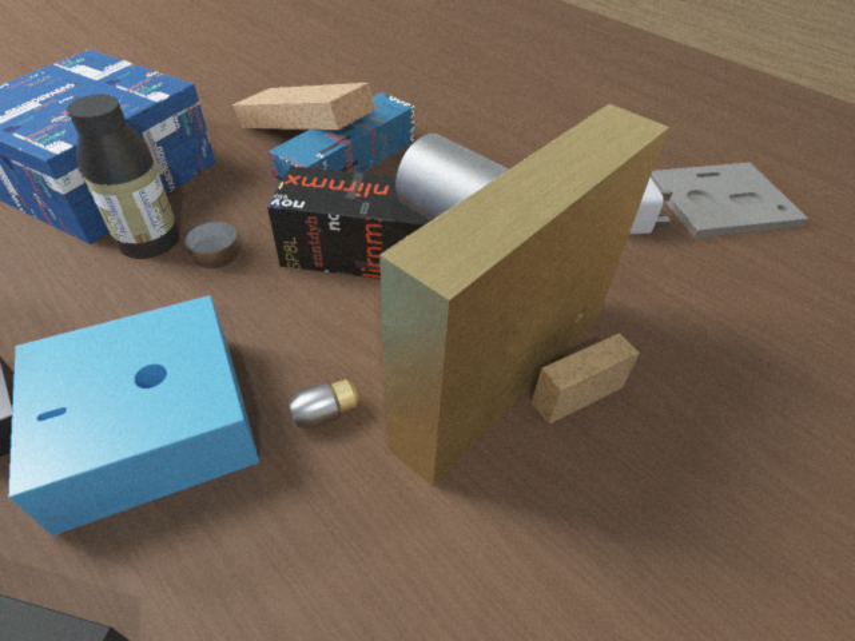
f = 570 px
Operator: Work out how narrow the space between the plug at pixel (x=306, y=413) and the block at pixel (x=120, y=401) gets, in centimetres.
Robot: 2.4
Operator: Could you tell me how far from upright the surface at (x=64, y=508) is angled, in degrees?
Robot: 0
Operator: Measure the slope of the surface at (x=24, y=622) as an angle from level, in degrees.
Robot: 0
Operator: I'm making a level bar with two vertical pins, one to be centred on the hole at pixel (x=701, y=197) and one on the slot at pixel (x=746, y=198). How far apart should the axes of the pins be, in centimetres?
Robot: 4.0
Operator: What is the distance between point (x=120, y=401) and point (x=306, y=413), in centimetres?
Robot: 9.2
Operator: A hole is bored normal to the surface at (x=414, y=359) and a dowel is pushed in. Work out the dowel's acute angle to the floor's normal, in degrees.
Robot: 90
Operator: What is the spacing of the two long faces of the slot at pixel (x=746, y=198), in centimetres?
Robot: 1.5
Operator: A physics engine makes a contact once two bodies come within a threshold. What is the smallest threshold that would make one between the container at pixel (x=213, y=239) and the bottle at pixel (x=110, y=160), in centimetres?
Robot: 1.5
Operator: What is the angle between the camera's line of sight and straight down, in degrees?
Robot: 43
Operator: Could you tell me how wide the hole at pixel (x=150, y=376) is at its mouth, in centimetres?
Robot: 1.6
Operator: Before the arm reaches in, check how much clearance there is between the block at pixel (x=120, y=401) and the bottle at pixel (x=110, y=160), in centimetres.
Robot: 10.3
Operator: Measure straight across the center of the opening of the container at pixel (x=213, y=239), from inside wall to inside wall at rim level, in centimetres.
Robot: 3.5
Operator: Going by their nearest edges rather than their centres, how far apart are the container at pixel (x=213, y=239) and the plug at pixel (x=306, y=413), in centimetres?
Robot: 14.1
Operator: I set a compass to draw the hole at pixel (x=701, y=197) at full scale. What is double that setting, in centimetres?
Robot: 2.4
